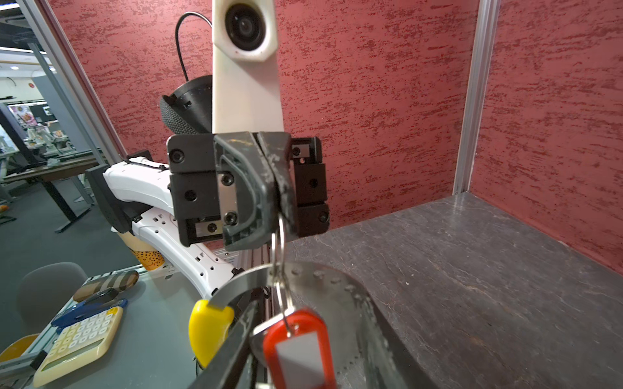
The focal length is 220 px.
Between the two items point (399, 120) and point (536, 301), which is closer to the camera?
point (536, 301)

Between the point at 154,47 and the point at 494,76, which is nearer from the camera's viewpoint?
the point at 154,47

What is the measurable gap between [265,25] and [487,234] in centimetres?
72.1

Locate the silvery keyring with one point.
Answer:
(282, 250)

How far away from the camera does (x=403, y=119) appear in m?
0.675

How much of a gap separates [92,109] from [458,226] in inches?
38.42

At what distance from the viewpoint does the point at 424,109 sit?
67.4 cm

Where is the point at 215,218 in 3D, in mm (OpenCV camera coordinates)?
(-63, 19, 150)

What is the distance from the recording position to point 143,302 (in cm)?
58.4

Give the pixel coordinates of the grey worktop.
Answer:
(472, 286)

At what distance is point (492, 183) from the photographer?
70.1cm

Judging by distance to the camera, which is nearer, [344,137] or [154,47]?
[154,47]

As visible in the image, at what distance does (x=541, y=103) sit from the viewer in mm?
528

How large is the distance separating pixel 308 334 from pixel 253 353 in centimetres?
2.4

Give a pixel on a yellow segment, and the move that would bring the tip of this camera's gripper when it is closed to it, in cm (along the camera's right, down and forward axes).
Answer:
[208,330], offset (-4.5, 1.2, 0.8)

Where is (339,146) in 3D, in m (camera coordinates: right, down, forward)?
(0.098, -0.122, 0.669)

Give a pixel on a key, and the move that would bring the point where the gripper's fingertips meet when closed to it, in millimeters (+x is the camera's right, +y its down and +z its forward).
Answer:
[258,339], offset (-16, -2, -19)

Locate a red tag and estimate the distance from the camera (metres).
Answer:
(296,353), 0.072 metres

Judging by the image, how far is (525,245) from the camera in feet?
1.766

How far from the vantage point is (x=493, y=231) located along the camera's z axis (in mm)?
596

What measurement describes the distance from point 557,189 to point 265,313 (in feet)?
2.426

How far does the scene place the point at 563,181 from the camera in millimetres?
519
